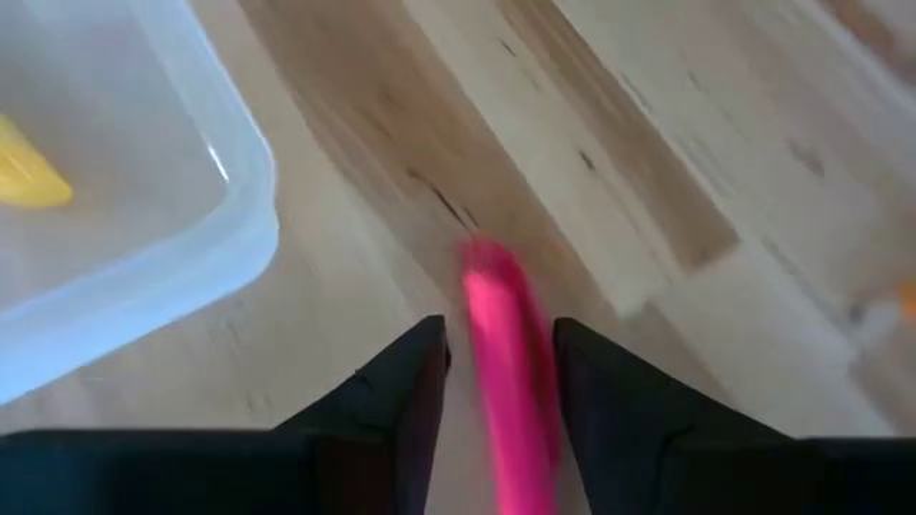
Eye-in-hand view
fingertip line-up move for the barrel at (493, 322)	left 0.1 inches / up 0.4 inches
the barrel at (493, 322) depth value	3.8 inches
